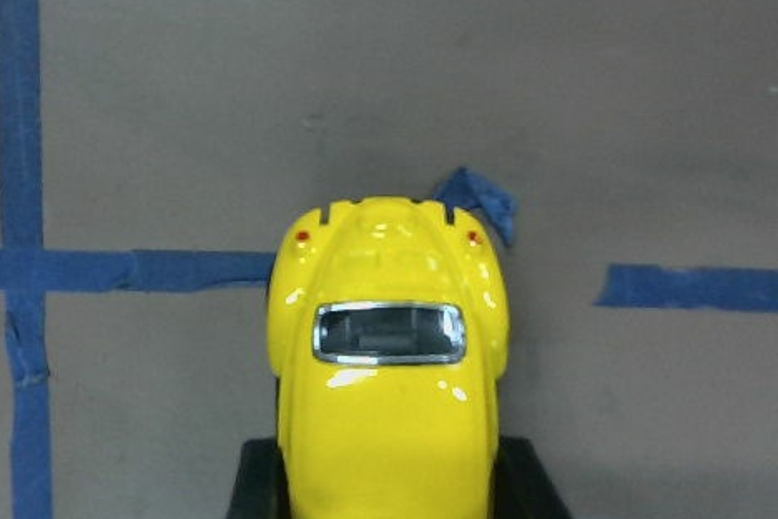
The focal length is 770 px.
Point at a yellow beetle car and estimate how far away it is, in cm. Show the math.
Location: (386, 310)
Endpoints: (278, 401), (496, 401)
Apparent span = 496 − 278 = 218 px
Real span ≈ 4.1 cm
Depth = focal length × real span / apparent span = 770 × 4.1 / 218 = 14.5 cm
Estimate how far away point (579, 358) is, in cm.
18.0
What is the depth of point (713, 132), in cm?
17.2
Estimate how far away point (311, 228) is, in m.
0.155
